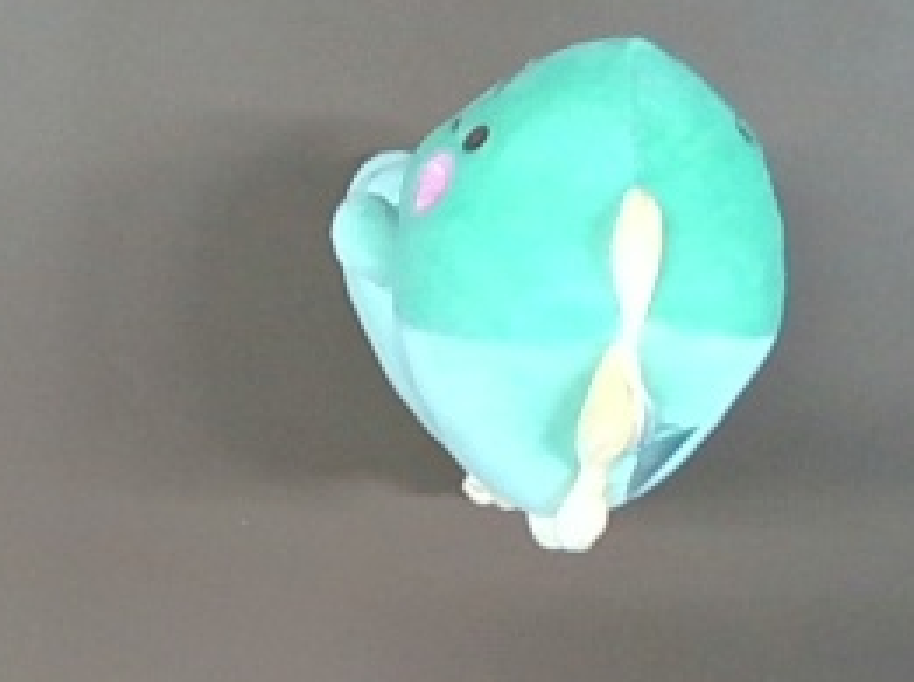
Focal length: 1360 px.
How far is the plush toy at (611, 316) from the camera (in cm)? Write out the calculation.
True span ≈ 10.5 cm
Edges: (466, 107), (699, 444)
Span in pixels = √((699 - 466)² + (444 - 107)²) = 410 px
Depth = focal length × true span / span in pixels = 1360 × 10.5 / 410 = 34.8 cm
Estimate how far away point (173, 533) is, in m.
0.528
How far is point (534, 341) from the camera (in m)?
0.334
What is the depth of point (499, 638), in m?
0.537
